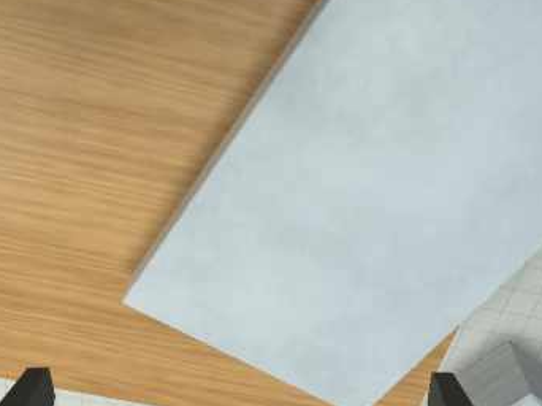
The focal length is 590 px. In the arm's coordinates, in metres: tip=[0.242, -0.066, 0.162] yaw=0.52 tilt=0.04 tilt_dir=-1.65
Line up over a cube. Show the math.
Cube: pixel (519, 402)
Spot straight below the gripper: (262, 169)
Offset right in the picture ≈ 0.128 m
Offset up in the picture ≈ -0.123 m
Picture right, in the arm's axes = (cos(yaw), sin(yaw)) = (cos(0.52), sin(0.52)) = (0.868, 0.497)
Picture up, in the arm's axes = (-sin(yaw), cos(yaw)) = (-0.497, 0.868)
Move = offset right × picture right + offset up × picture up = 0.128 × (0.868, 0.497) + (-0.123) × (-0.497, 0.868) = (0.172, -0.043) m
New position = tip + move = (0.242, -0.066) + (0.172, -0.043) = (0.414, -0.109) m
Distance to move = √(0.172² + (-0.043)²) = 0.177 m
Lined up already (within 0.02 m)? 0.177 ≥ 0.02, so no
